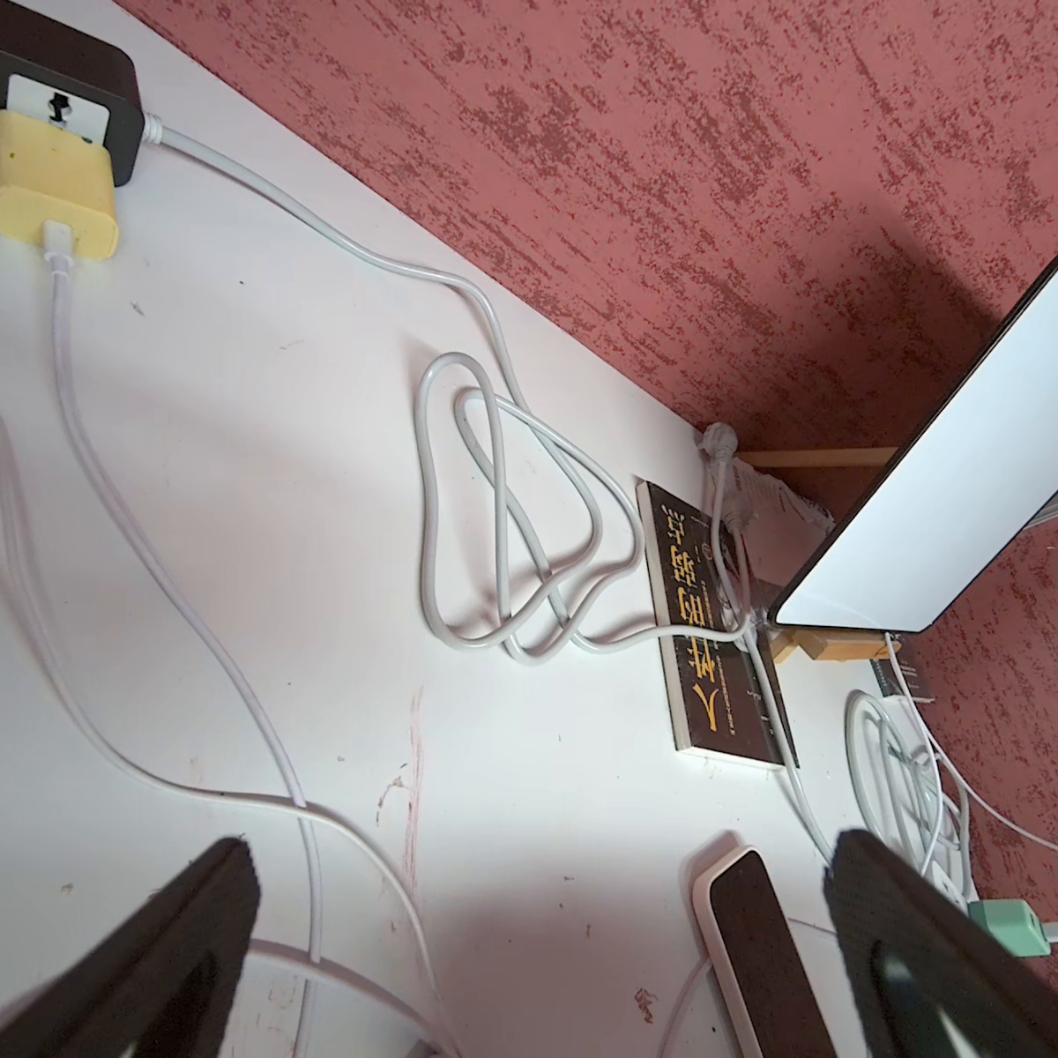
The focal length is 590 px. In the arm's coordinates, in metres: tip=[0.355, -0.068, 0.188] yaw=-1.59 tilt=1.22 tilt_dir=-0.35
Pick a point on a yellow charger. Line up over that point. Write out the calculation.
Yellow charger: at (52, 174)
Spot straight below the gripper: (205, 929)
Offset right in the picture ≈ -0.146 m
Offset up in the picture ≈ 0.244 m
Picture right, in the arm's axes = (cos(yaw), sin(yaw)) = (cos(-1.59), sin(-1.59)) = (-0.019, -1.000)
Picture up, in the arm's axes = (-sin(yaw), cos(yaw)) = (1.000, -0.019)
Move = offset right × picture right + offset up × picture up = -0.146 × (-0.019, -1.000) + 0.244 × (1.000, -0.019) = (0.247, 0.141) m
Target = tip + move = (0.355, -0.068) + (0.247, 0.141) = (0.602, 0.073) m
Length of the move = √(0.247² + 0.141²) = 0.284 m
Already lined up (within 0.02 m)? 0.284 ≥ 0.02, so no
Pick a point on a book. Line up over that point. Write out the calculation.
Book: at (717, 707)
Spot straight below the gripper: (205, 929)
Offset right in the picture ≈ 0.305 m
Offset up in the picture ≈ 0.139 m
Picture right, in the arm's axes = (cos(yaw), sin(yaw)) = (cos(-1.59), sin(-1.59)) = (-0.019, -1.000)
Picture up, in the arm's axes = (-sin(yaw), cos(yaw)) = (1.000, -0.019)
Move = offset right × picture right + offset up × picture up = 0.305 × (-0.019, -1.000) + 0.139 × (1.000, -0.019) = (0.133, -0.308) m
Target = tip + move = (0.355, -0.068) + (0.133, -0.308) = (0.488, -0.376) m
Length of the move = √(0.133² + (-0.308)²) = 0.335 m
Already lined up (within 0.02 m)? 0.335 ≥ 0.02, so no
